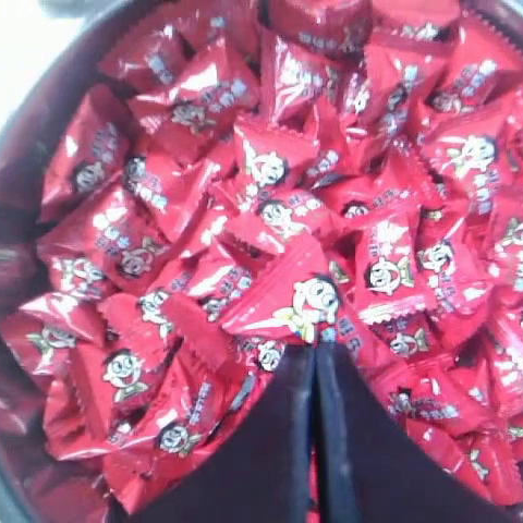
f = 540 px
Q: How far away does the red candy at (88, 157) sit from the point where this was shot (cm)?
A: Approximately 17.2 cm.
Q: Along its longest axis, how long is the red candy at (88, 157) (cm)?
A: I make the red candy at (88, 157) about 4.2 cm.
